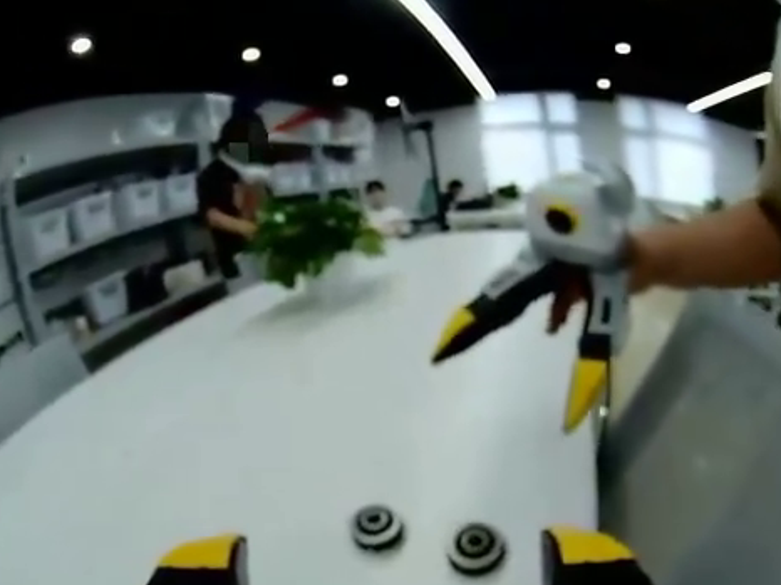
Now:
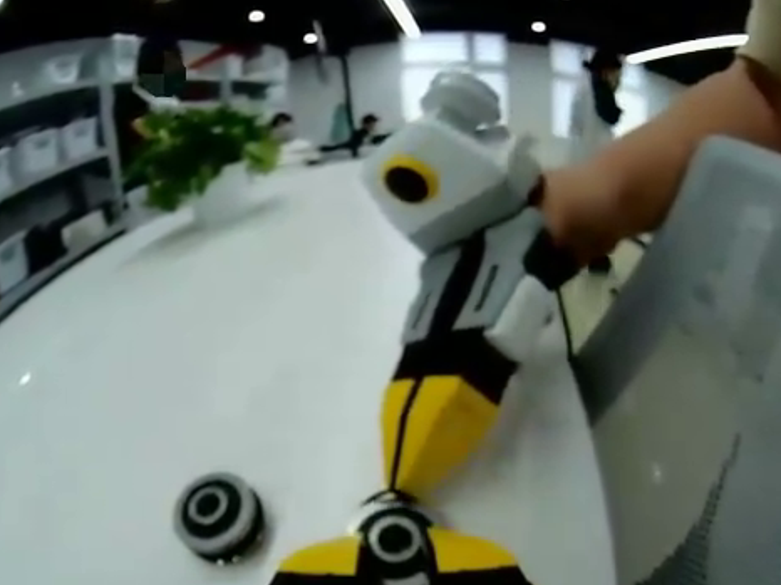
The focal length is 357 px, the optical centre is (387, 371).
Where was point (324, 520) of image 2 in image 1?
[435, 531]
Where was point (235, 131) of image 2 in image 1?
[347, 225]
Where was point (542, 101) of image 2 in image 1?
[613, 157]
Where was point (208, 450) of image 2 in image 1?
[361, 489]
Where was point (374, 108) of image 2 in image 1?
[458, 172]
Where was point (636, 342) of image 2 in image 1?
[637, 433]
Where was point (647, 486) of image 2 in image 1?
[634, 528]
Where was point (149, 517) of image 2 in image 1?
[321, 527]
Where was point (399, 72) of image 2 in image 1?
[479, 135]
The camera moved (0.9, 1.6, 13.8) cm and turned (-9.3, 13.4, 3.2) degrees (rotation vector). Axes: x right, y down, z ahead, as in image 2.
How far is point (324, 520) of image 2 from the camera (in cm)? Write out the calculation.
In image 1: (435, 531)
Lens distortion: too large to triangulate
Depth by eye: about 15.0 cm
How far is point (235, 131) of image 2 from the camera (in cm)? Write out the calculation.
In image 1: (347, 225)
Lens distortion: too large to triangulate
Depth by eye: about 53.7 cm
